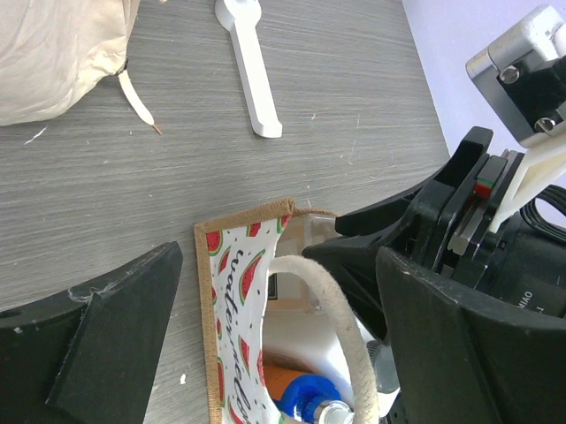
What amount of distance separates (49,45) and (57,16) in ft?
0.056

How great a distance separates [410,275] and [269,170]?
1.149ft

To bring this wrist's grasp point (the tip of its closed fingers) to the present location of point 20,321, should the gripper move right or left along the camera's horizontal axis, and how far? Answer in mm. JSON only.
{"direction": "left", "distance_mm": 47}

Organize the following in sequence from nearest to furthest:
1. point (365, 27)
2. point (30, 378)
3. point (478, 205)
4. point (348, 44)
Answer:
1. point (30, 378)
2. point (478, 205)
3. point (348, 44)
4. point (365, 27)

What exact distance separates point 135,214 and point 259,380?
204 mm

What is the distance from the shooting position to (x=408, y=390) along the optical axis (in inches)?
4.44

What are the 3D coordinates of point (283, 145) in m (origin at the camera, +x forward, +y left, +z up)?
(0.469, 0.000, 0.092)

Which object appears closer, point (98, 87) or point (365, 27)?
point (98, 87)

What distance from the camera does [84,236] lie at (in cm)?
32.1

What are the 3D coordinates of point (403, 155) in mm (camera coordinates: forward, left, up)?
(606, -211, 102)

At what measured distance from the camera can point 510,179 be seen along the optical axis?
0.147 meters

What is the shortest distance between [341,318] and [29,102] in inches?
9.43

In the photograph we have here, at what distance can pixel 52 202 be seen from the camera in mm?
313

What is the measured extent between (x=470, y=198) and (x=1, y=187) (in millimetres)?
356

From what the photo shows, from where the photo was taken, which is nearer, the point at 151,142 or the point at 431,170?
the point at 151,142

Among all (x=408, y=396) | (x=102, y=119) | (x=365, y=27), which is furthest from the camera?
(x=365, y=27)

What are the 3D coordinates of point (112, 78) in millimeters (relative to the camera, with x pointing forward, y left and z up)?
(365, 181, 144)

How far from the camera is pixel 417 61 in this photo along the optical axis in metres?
0.699

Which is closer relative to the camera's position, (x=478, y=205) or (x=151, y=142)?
(x=478, y=205)

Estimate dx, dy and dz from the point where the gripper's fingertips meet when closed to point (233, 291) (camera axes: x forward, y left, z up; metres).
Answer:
(0.152, 0.041, -0.051)

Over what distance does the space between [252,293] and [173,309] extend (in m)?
0.122

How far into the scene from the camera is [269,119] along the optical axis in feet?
1.433

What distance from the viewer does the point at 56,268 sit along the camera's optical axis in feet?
0.996

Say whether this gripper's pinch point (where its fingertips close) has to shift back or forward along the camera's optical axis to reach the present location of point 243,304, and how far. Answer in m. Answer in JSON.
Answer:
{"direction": "forward", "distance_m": 0.132}

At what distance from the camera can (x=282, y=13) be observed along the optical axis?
1.718 ft

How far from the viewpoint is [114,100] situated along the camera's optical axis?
0.362 metres

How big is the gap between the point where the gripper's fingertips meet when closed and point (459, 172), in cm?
10.4
